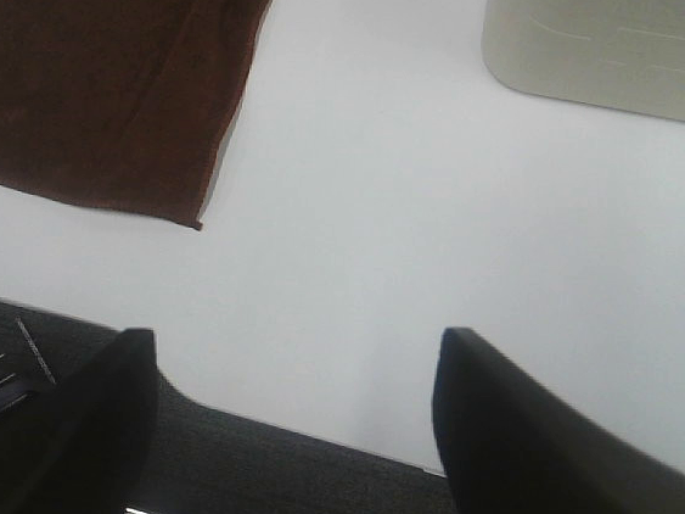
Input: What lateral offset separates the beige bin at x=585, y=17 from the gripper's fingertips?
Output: 14.7cm right.
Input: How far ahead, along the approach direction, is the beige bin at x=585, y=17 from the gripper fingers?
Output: 21.4cm.
